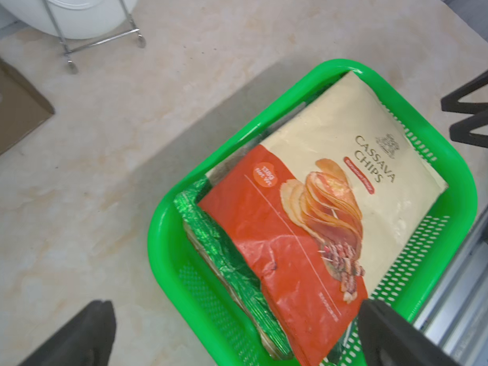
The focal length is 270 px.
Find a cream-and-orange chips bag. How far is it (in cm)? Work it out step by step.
Pixel: (321, 204)
Edges: (266, 138), (379, 281)
Apparent size = √((379 - 266)² + (281 - 138)²) = 182 px
Physical size ≈ 18.8 cm
Depth = focal length · physical size / apparent size = 270 · 18.8 / 182 = 27.9 cm
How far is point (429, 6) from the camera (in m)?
0.565
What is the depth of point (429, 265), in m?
0.304
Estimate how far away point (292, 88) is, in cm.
34.9
